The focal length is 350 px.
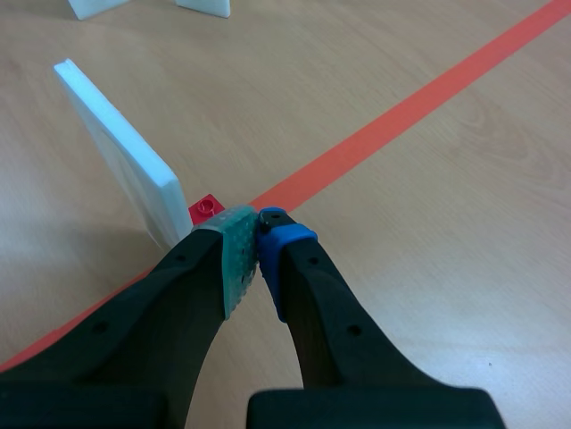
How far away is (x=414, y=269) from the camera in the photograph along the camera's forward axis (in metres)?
0.20

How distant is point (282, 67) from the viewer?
26.9 centimetres

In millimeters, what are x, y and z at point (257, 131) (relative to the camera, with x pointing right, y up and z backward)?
(-23, 55, -239)

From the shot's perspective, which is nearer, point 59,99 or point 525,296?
point 525,296

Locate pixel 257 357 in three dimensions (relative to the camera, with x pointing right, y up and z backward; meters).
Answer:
(-0.017, -0.073, -0.174)

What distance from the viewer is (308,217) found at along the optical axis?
21.0cm

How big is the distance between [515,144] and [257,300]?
0.20 m

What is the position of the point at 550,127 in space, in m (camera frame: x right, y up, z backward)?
(0.185, 0.061, -0.246)

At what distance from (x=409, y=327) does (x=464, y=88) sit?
0.614 feet

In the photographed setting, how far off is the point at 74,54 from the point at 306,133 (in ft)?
0.65

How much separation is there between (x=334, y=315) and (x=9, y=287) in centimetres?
20.3

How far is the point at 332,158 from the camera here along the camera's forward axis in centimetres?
23.0

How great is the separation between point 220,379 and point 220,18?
27.8 cm

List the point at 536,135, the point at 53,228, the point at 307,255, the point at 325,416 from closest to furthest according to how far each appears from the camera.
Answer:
the point at 325,416 → the point at 307,255 → the point at 53,228 → the point at 536,135

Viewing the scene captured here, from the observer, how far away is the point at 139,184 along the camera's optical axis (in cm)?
11.2

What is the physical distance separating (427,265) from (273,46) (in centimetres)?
20.5

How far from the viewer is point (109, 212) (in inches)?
8.24

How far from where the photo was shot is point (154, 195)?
10.0cm

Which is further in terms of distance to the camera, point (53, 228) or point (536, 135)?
point (536, 135)

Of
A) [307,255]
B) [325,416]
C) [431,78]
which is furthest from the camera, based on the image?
[431,78]

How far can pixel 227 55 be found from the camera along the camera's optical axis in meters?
0.27

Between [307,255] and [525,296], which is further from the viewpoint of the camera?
[525,296]

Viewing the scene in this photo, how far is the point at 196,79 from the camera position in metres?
0.26
